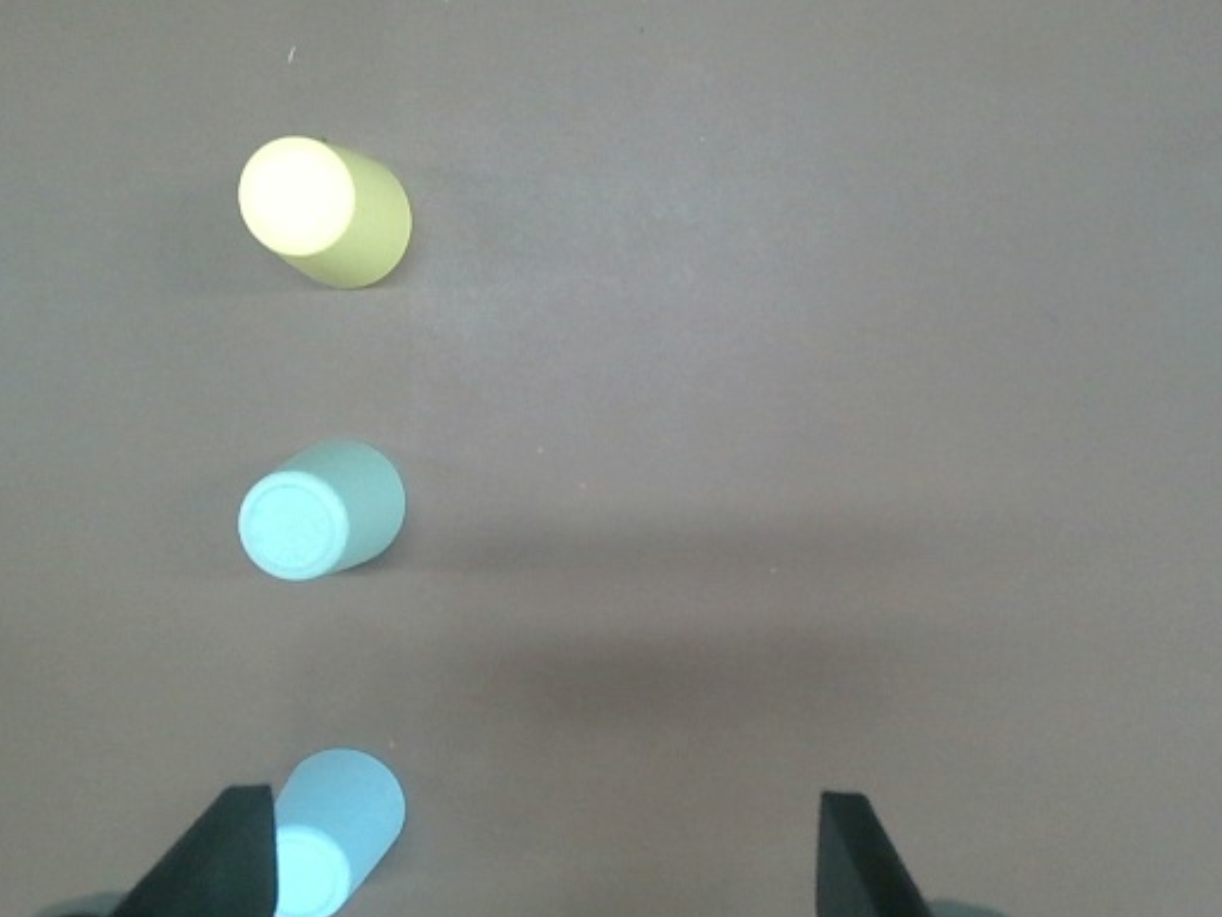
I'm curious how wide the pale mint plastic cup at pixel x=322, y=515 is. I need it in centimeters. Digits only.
6.5
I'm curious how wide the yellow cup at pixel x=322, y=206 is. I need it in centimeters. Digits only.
6.2
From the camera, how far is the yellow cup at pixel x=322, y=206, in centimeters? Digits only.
44.3
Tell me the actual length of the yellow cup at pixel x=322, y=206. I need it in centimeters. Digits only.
9.6
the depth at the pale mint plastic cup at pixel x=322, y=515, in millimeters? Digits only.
461
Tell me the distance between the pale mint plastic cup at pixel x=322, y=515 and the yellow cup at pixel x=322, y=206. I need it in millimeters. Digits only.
151
